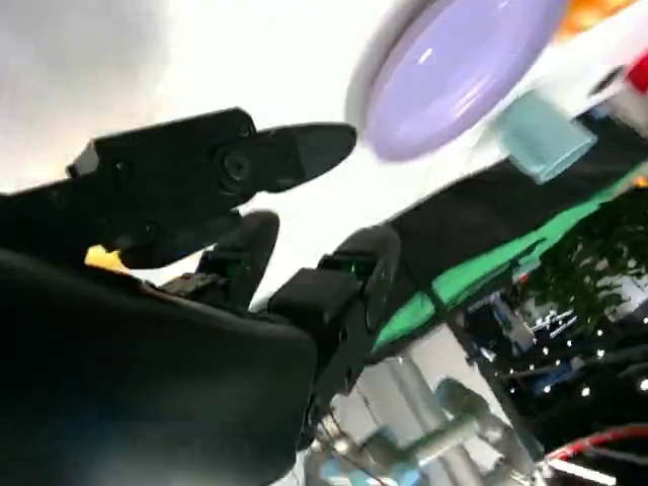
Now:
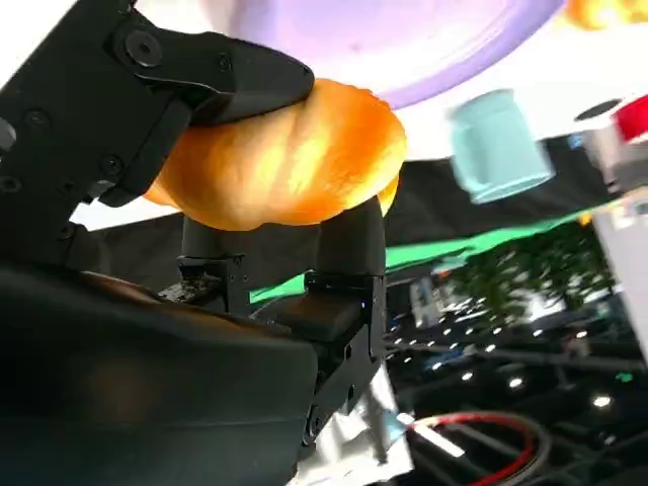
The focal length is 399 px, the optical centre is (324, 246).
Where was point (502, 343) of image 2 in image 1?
[612, 344]
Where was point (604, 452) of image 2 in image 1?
out of view
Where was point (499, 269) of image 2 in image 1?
[576, 263]
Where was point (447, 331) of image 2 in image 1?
[545, 350]
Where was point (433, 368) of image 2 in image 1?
[545, 391]
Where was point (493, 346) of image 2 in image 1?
[602, 351]
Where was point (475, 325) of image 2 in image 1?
[574, 332]
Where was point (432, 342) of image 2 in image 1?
[534, 365]
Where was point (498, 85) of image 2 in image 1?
[525, 90]
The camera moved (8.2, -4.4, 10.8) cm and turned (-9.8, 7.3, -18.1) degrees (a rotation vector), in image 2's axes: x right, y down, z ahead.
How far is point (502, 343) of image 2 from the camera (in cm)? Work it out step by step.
Same point in image 1: (612, 344)
Lens distortion: small
With the camera's turn undone = (612, 344) rotated by (9.8, -7.3, 18.1) degrees = (503, 338)
Shift in y = 338 - 343 = -5 px, too small to triangulate
Estimated depth ≈ 457.7 cm
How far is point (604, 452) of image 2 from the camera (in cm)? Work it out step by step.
Same point in image 1: out of view, so can't triangulate
Estimated depth ≈ 322.6 cm
